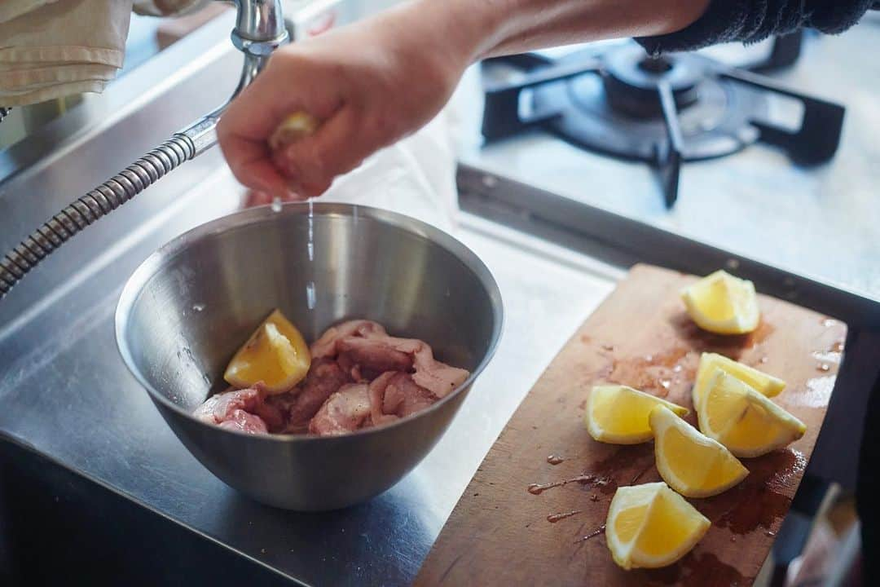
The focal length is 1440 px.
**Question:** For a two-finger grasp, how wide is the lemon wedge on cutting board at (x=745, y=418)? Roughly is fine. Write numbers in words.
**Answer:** thirty-three millimetres

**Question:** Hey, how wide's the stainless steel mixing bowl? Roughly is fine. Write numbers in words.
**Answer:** two hundred six millimetres

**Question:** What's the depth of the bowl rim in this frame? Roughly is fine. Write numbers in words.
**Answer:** seven hundred eighty-eight millimetres

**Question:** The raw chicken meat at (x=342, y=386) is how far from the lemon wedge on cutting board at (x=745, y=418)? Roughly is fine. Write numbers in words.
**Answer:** two hundred fifteen millimetres

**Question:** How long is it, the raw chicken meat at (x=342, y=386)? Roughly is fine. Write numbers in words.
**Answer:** one hundred forty-six millimetres

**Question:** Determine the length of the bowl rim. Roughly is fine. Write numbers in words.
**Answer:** two hundred one millimetres

